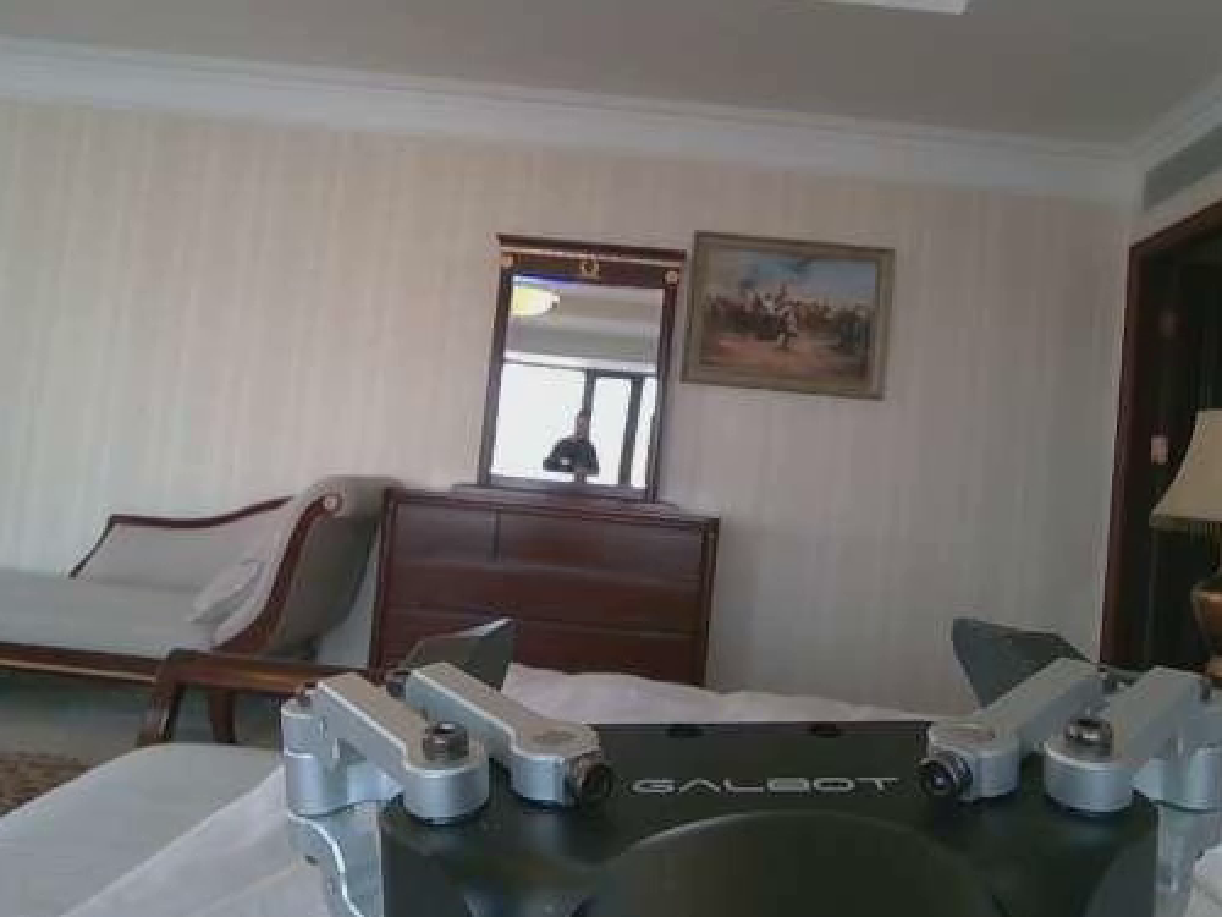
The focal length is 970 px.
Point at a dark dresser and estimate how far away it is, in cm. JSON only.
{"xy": [600, 578], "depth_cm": 325.9}
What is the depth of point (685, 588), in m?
3.262
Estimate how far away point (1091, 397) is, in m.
3.774
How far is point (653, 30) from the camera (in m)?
3.188
